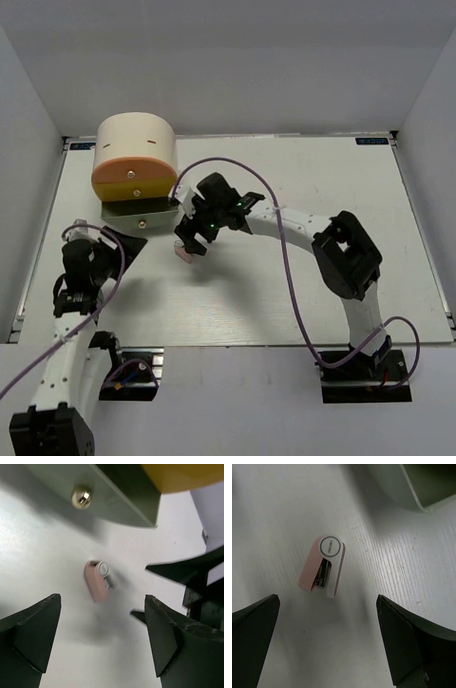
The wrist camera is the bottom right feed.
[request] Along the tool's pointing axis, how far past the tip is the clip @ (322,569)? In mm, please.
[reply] 49 mm
